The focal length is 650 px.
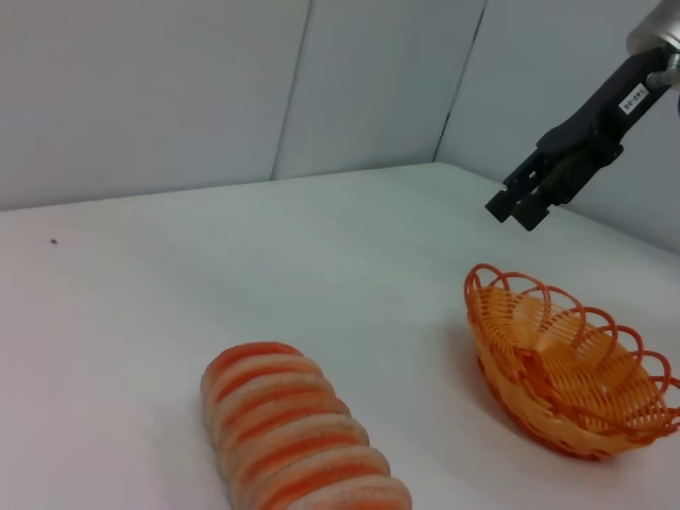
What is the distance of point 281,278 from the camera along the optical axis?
1.541 feet

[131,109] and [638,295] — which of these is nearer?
[131,109]

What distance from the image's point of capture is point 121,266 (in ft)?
1.40

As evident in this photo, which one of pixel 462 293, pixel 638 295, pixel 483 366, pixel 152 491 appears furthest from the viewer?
pixel 638 295

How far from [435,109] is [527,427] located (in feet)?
2.02

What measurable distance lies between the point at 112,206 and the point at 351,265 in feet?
0.64

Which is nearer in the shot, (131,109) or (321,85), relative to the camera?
(131,109)

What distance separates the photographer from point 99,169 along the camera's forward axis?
19.62 inches

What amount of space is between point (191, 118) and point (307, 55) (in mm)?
148

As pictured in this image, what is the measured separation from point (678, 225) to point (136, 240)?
68.2 centimetres

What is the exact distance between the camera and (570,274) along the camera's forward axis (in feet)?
2.12

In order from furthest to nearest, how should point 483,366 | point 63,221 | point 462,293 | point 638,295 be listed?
point 638,295 → point 462,293 → point 63,221 → point 483,366

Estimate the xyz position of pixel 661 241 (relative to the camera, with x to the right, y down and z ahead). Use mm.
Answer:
(423, -21, 843)

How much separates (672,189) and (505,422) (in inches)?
22.95

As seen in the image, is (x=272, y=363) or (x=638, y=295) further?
(x=638, y=295)

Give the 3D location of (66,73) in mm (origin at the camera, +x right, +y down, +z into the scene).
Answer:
(-180, -125, 441)

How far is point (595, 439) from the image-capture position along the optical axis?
0.34m

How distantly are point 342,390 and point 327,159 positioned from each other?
42.3 cm

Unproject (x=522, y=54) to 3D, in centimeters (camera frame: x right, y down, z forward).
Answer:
(25.5, -27.5, 88.0)

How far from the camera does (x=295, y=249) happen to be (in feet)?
1.73

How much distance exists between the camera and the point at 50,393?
0.984ft

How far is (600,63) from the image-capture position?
0.83 metres

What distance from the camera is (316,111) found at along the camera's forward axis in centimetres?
68.1
